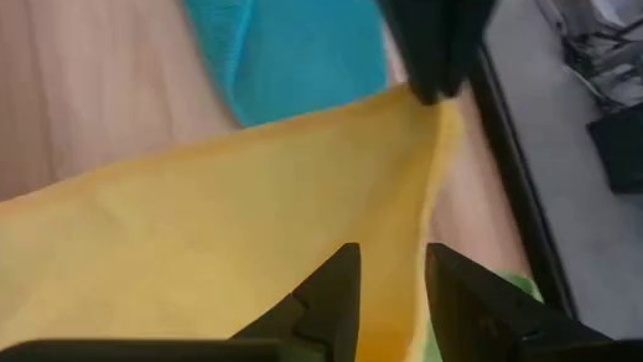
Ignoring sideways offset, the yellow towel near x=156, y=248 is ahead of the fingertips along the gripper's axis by sixty-five millimetres.
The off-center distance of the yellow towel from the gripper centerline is one hundred one millimetres to the left.
